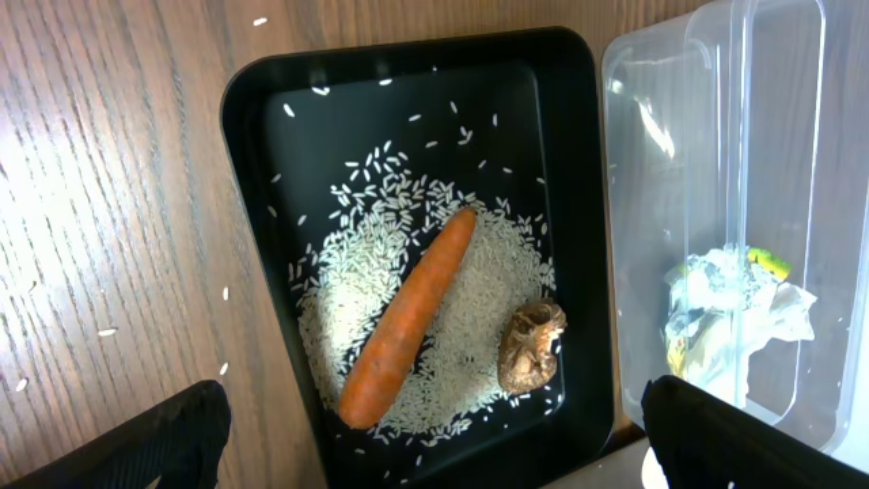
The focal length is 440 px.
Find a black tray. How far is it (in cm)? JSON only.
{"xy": [258, 177], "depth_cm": 21.0}
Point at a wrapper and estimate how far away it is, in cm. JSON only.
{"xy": [735, 306], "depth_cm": 31.8}
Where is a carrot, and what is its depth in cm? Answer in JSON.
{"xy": [406, 315], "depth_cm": 23.6}
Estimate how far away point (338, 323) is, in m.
0.24
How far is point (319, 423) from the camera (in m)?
0.24
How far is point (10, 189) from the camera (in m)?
0.18
